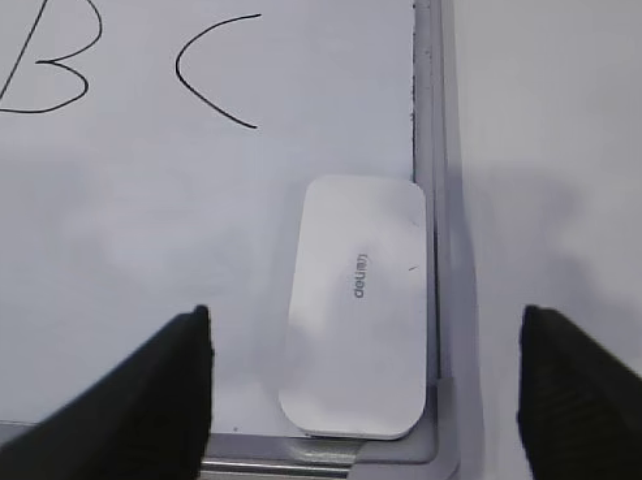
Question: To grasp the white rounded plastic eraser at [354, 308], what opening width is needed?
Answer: 6.1 cm.

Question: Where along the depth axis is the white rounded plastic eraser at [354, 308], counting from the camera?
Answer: 28.6 cm.

